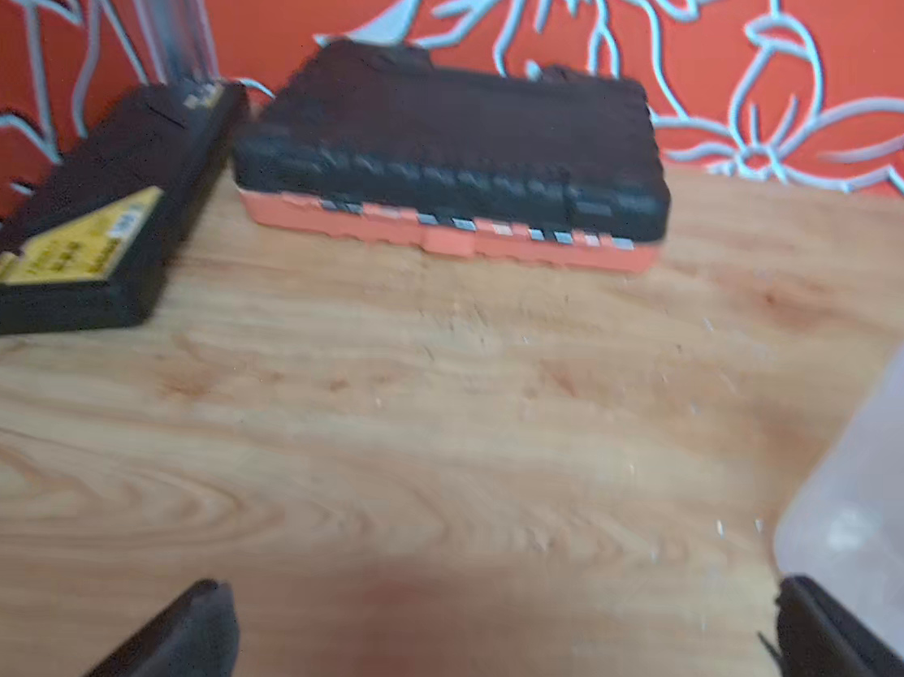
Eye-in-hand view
Prompt: How far left/right must the TCP travel to sit in line with the black tool case at x=67, y=269?
Response: 218mm left

Prompt: What depth would a depth sensor at the camera report for the black tool case at x=67, y=269?
Response: 274mm

